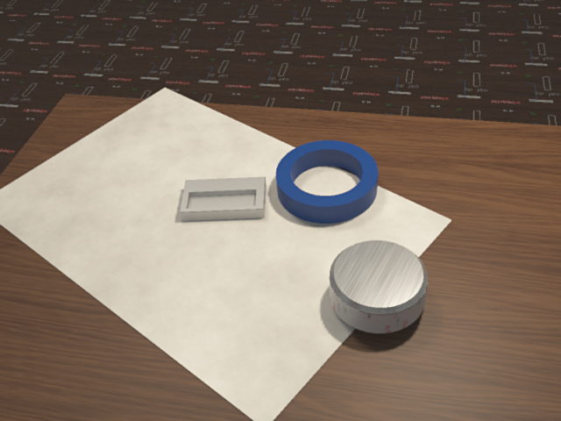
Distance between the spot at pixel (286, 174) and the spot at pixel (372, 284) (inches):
7.1 inches
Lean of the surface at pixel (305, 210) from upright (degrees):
0 degrees
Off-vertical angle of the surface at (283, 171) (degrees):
90 degrees
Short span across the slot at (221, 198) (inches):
1.0 inches
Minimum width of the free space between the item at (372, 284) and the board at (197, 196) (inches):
4.3 inches
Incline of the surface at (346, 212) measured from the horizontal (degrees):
90 degrees
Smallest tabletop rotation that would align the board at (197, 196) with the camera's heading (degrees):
85 degrees
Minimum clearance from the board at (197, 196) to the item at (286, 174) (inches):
0.5 inches
